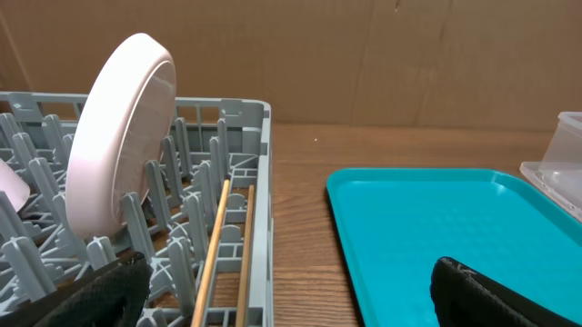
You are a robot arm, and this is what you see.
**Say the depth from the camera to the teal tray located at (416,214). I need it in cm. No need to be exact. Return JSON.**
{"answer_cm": 38}

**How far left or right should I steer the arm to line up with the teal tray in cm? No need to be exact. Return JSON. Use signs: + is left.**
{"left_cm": -16}

